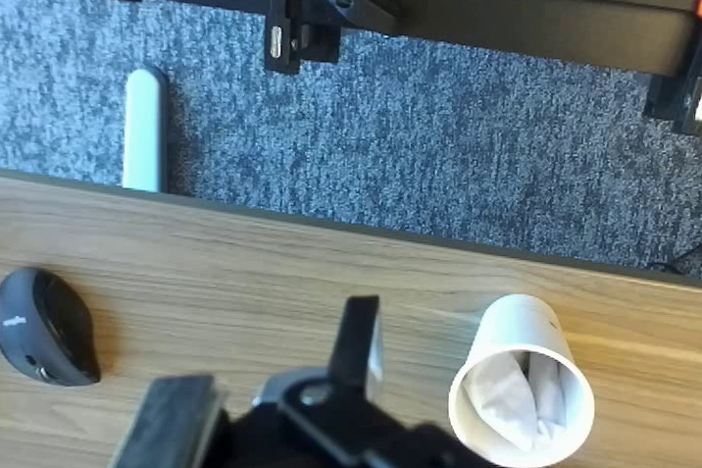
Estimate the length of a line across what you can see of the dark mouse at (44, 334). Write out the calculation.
True size ≈ 9.2 cm
Edges: (34, 268), (52, 383)
Apparent size = √((52 − 34)² + (383 − 268)²) = 116 px
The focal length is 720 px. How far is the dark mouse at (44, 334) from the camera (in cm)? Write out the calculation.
Depth = focal length × true size ÷ apparent size = 720 × 9.2 ÷ 116 = 57.1 cm
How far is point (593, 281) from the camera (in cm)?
52.4
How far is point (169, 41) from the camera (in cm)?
124.4
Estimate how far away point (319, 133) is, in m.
1.261
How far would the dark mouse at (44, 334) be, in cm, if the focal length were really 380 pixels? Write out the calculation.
Depth = focal length × true size ÷ apparent size = 380 × 9.2 ÷ 116 = 30.1 cm
